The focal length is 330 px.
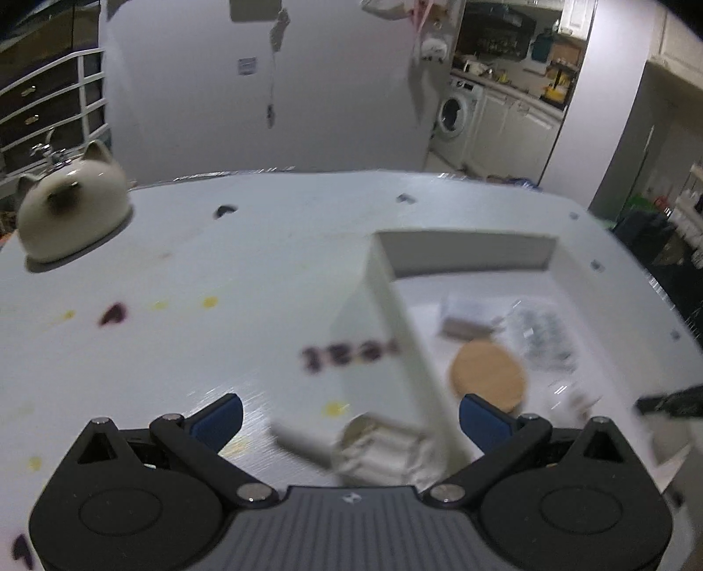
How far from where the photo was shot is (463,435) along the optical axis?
6.76 inches

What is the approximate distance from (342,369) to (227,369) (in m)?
0.088

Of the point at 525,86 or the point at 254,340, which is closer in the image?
the point at 254,340

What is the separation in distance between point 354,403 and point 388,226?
24.4cm

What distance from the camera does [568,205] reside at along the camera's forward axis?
0.595 meters

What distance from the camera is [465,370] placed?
0.788 ft

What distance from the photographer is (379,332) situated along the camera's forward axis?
28.0 centimetres

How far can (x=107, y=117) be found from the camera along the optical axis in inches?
26.14

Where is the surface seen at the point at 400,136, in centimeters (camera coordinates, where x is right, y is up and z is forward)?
(17.7, 65.1, 102.3)

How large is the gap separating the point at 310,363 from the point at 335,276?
0.344 ft

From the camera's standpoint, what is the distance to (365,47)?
745mm

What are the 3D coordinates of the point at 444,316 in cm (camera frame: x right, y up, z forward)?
(8.1, 0.3, 27.6)

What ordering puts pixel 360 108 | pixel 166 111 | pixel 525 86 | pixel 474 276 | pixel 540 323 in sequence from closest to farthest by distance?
pixel 540 323, pixel 474 276, pixel 166 111, pixel 360 108, pixel 525 86

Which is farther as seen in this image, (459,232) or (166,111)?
(166,111)

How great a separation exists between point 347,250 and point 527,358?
217 mm

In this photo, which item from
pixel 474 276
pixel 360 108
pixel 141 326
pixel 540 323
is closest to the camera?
pixel 141 326

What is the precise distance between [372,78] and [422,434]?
1061mm

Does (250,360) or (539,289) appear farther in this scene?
(539,289)

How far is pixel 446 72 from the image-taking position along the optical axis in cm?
84.0

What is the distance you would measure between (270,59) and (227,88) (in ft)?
0.512

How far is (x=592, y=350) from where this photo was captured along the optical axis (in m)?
0.300

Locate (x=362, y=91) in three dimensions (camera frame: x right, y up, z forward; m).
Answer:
(0.038, 0.736, 0.867)

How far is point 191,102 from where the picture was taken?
74.8cm
